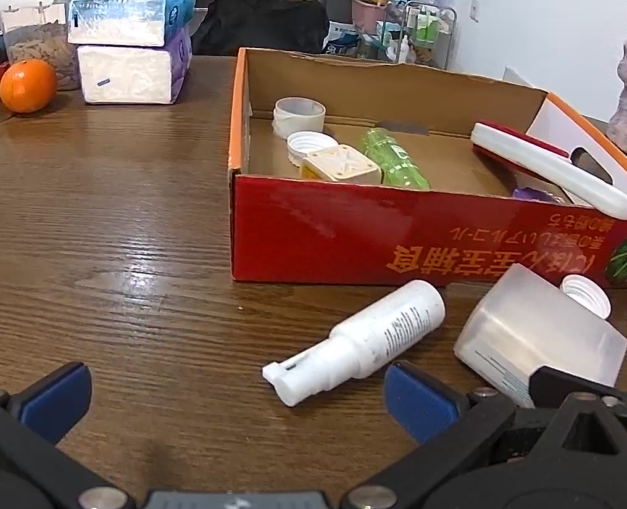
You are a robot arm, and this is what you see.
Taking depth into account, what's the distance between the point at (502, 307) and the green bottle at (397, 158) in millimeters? 151 mm
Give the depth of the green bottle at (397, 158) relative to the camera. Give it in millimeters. 328 mm
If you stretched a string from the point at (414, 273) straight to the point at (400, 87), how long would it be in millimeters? 231 mm
